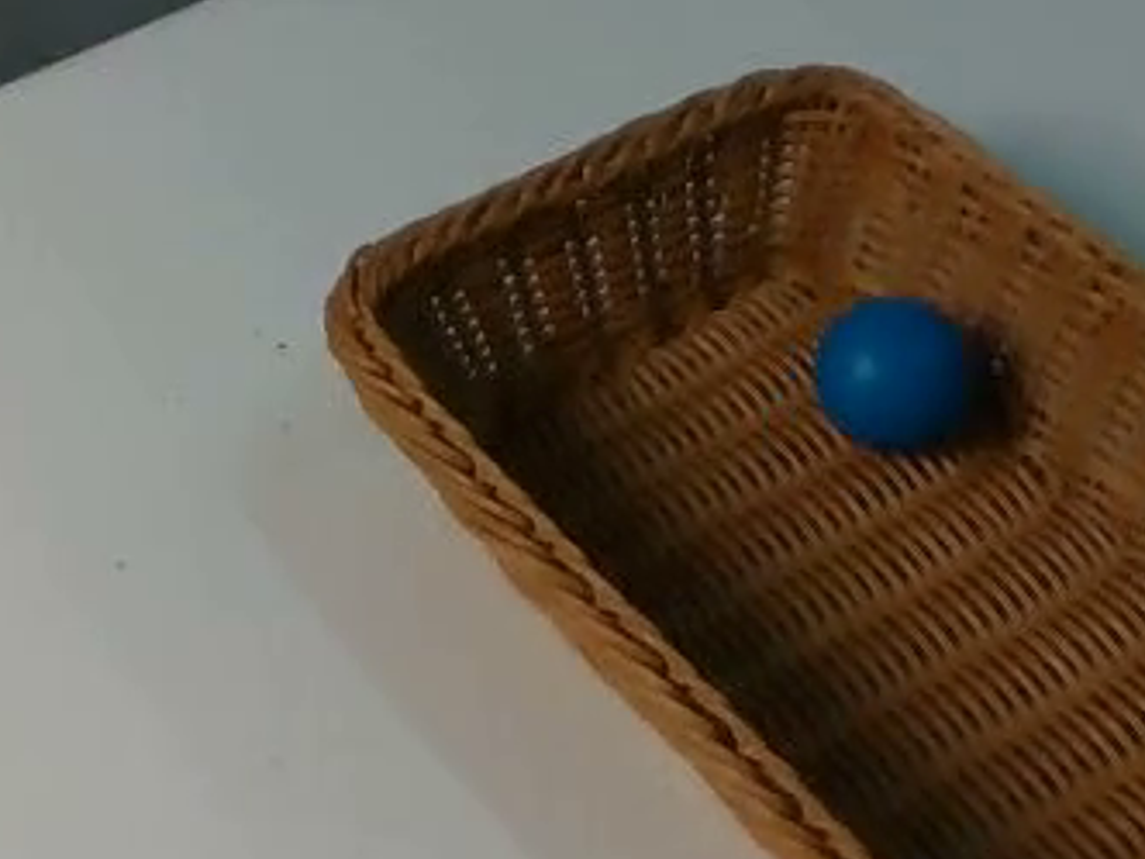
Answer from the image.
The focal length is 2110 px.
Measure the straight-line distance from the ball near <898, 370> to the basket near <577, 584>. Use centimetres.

The distance of the ball near <898, 370> from the basket near <577, 584> is about 13.0 cm.

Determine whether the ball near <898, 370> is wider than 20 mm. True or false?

true

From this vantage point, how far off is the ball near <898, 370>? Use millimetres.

From the lens, the ball near <898, 370> is about 595 mm away.

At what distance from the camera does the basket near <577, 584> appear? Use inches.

The z-distance from the camera to the basket near <577, 584> is 20.6 in.

